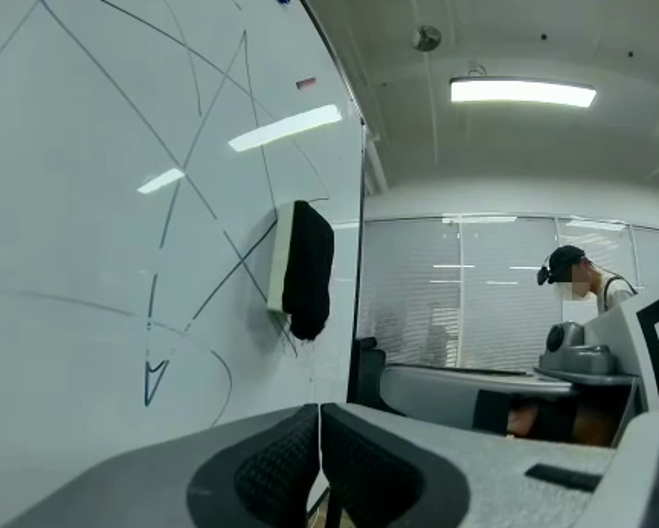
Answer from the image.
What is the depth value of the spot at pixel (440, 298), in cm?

Looks like 223.5 cm.

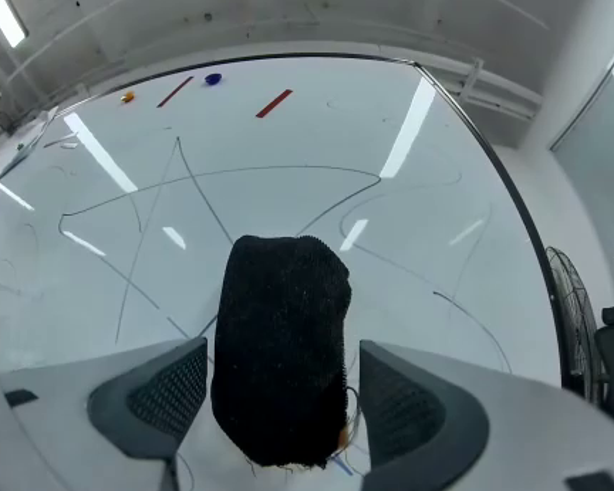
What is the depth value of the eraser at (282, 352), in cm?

Looks like 9.1 cm.

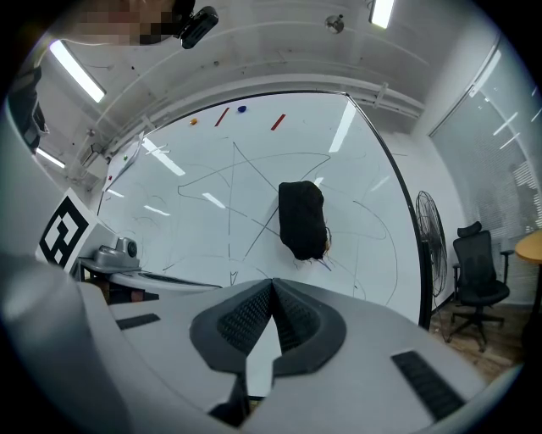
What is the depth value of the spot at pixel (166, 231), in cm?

Looks like 25.1 cm.

